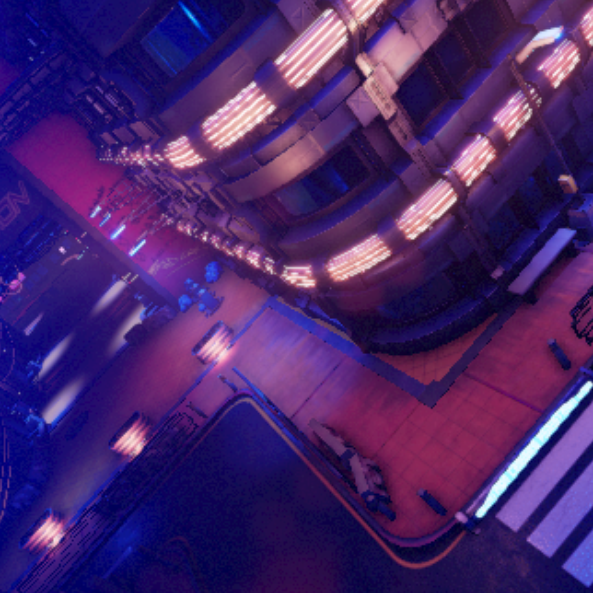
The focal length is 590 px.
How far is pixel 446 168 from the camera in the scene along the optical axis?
15355 millimetres

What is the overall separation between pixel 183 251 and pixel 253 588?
24707 millimetres

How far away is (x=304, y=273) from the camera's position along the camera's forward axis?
57.4ft

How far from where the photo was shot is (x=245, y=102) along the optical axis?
14.0 metres

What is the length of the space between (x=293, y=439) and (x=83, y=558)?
1191 cm

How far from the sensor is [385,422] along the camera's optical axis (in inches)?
696

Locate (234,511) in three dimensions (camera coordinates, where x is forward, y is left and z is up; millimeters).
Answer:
(20149, 2166, -7651)

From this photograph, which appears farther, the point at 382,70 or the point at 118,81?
the point at 118,81

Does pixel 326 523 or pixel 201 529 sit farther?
pixel 201 529

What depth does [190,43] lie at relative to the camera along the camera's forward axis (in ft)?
49.0

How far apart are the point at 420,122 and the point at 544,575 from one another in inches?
461

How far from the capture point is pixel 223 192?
17.6 metres

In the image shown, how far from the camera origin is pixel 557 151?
16.2m

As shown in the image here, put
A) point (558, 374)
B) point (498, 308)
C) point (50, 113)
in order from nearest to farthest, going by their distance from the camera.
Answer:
point (558, 374), point (498, 308), point (50, 113)

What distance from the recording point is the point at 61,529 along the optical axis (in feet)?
92.0

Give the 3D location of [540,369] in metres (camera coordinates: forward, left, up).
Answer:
(15.02, -6.47, -1.96)

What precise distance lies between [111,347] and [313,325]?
914 inches

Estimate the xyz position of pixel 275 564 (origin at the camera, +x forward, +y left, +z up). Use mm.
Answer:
(16890, 639, -8136)

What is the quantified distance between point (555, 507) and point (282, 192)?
10.9m

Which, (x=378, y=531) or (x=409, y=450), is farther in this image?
(x=409, y=450)

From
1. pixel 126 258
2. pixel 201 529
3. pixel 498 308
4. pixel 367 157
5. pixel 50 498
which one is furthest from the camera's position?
pixel 126 258

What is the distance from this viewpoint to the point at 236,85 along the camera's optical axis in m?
14.5

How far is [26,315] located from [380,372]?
71.3 metres
